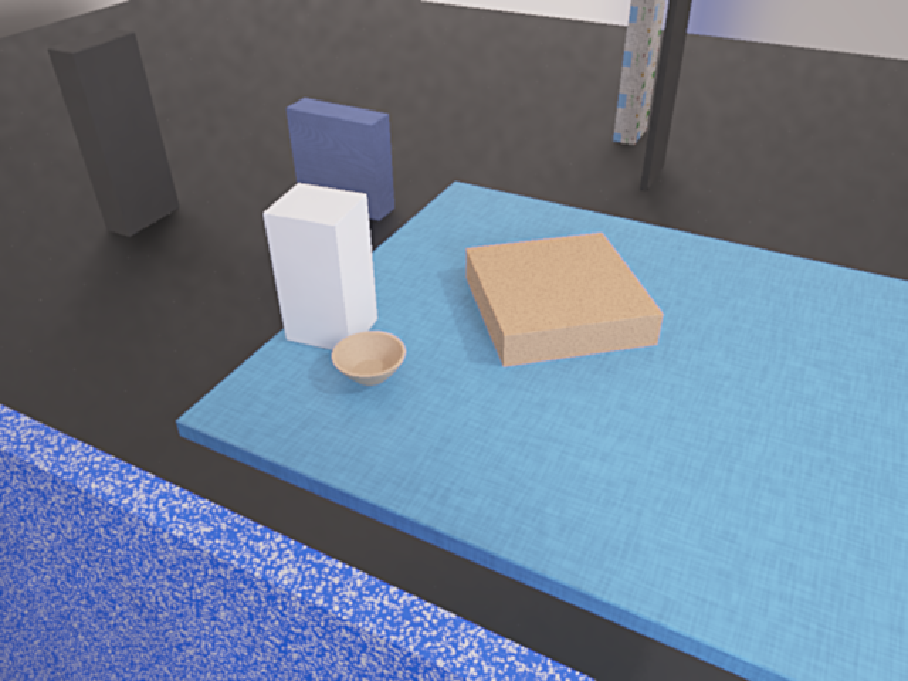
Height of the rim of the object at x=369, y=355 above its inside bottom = 3 centimeters
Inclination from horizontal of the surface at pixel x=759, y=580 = 0 degrees
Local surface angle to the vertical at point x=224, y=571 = 0 degrees
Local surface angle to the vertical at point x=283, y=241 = 0 degrees
